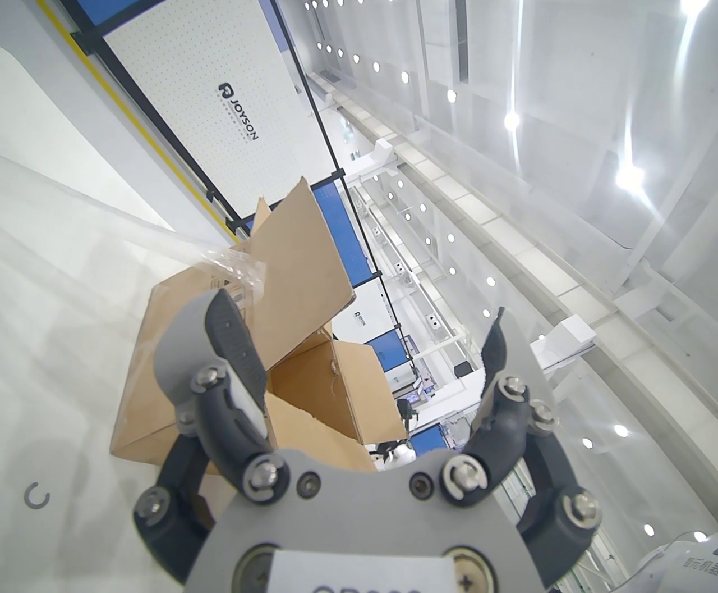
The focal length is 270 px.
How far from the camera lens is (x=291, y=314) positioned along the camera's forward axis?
0.24 m

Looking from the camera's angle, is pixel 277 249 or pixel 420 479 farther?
pixel 277 249

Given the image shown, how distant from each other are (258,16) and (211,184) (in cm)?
123.3

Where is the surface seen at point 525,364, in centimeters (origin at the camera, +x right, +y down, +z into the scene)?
(5.4, 2.3, 9.1)

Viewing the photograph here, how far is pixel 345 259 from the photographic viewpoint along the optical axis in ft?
10.70

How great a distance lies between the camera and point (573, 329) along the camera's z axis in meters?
4.06

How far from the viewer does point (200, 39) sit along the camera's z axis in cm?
157.0

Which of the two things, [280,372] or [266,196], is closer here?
[280,372]

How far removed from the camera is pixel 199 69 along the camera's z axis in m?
1.68

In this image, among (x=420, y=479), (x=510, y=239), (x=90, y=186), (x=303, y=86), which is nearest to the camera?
(x=420, y=479)

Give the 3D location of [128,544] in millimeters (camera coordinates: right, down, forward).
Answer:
(-207, 215, 207)

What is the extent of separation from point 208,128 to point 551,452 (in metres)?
2.60

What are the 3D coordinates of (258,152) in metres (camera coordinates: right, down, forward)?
(-0.884, -1.187, 2.161)

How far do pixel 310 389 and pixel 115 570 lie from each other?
14.62 inches

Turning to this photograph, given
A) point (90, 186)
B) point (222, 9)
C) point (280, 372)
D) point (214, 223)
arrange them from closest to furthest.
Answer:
1. point (90, 186)
2. point (280, 372)
3. point (222, 9)
4. point (214, 223)

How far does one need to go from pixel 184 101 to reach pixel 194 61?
26.8cm

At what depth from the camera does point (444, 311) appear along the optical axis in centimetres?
703.0

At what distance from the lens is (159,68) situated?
160.8 centimetres

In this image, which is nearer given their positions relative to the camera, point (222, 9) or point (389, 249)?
point (222, 9)

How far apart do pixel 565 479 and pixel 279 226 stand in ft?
1.09

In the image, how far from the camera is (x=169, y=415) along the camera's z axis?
23.5 centimetres

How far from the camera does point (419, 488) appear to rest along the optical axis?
0.199 feet

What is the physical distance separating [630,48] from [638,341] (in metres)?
3.70
